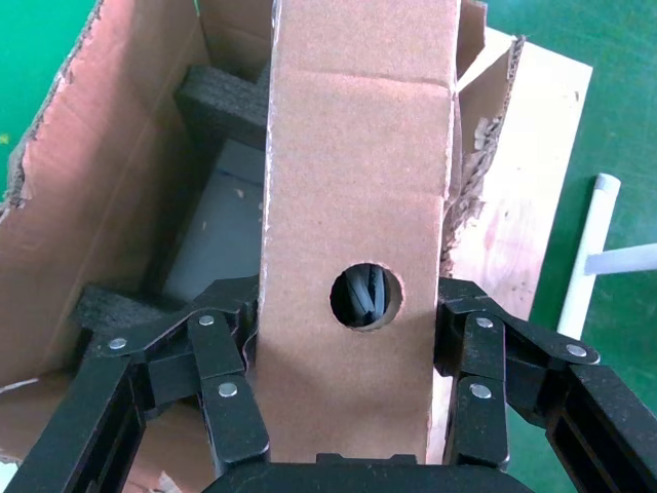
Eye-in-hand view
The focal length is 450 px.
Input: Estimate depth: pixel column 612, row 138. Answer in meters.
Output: ~1.228 meters.
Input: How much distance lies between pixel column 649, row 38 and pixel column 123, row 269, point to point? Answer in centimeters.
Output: ~146.2 centimeters.
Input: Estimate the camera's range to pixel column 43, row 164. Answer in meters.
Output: ~0.317 meters.
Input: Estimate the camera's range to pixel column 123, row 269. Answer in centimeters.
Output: ~50.7 centimeters.
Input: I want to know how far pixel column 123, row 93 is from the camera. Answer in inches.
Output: ~15.2 inches.
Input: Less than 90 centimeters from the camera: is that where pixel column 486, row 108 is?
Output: Yes.
